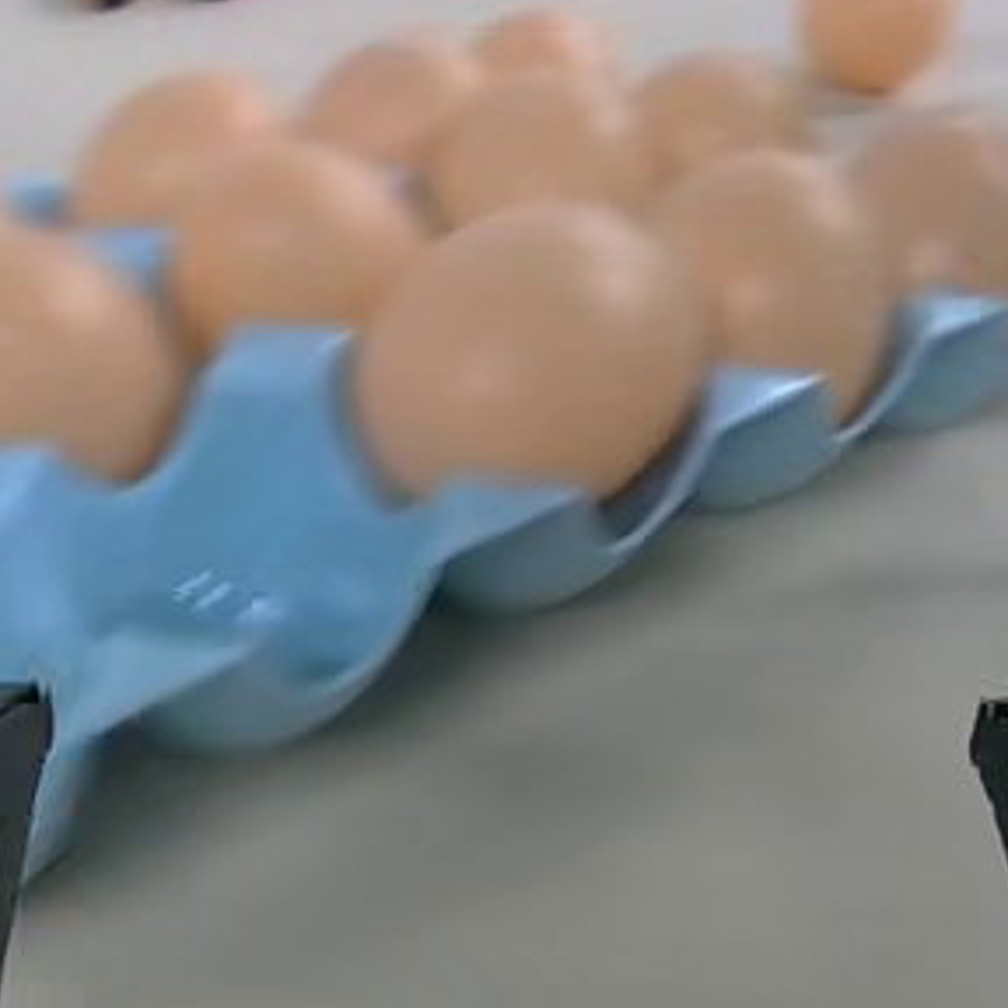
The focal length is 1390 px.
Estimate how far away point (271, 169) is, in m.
0.207
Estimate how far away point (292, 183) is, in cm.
20.6
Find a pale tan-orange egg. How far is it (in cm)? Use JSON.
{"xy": [775, 236], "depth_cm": 20.5}
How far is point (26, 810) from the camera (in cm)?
10.0
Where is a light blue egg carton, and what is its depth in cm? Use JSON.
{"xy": [215, 603], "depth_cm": 19.1}
